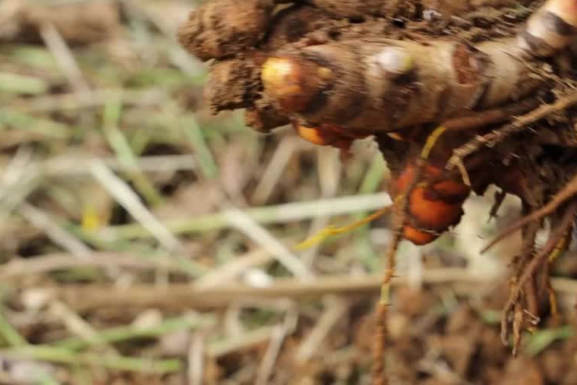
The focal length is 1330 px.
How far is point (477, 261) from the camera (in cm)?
44.2
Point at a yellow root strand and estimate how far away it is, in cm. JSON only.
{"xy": [339, 229], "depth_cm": 30.2}
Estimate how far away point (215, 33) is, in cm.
27.9
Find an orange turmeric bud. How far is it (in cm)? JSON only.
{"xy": [430, 202], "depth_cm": 31.1}
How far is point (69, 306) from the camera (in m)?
0.433
